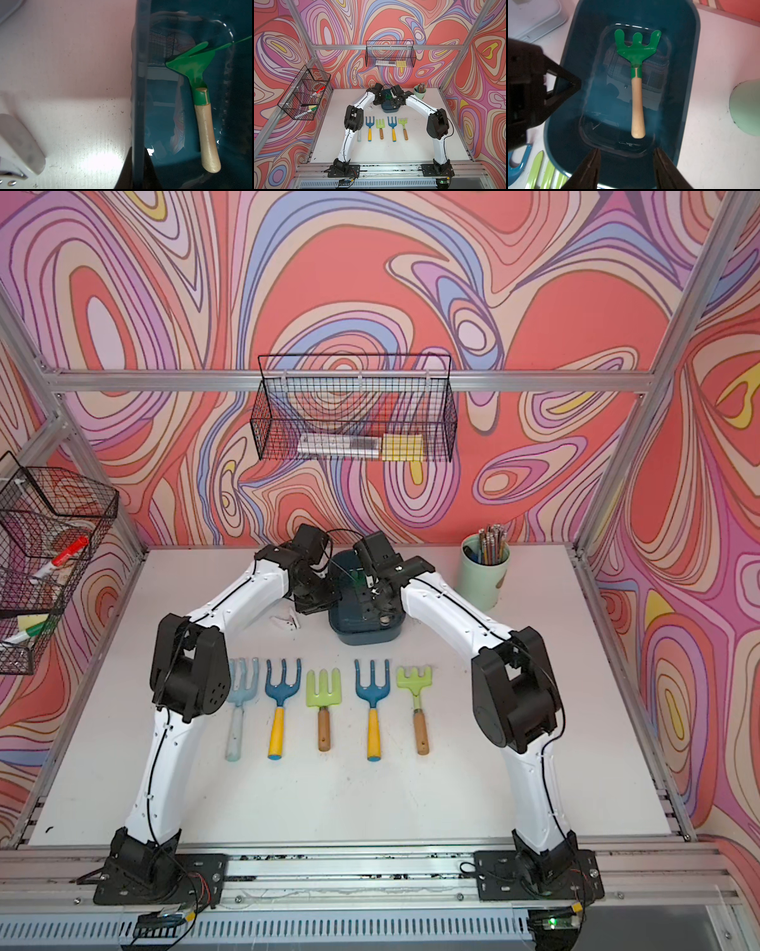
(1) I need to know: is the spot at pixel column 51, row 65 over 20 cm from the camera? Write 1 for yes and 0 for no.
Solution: 0
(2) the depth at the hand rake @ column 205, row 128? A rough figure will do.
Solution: 14 cm
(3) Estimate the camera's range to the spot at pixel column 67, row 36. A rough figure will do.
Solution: 11 cm
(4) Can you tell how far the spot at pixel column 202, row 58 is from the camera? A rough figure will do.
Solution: 13 cm
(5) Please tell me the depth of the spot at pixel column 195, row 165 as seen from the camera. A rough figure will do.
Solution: 17 cm
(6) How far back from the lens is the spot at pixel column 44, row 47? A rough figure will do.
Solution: 11 cm
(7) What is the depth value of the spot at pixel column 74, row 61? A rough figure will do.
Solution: 12 cm
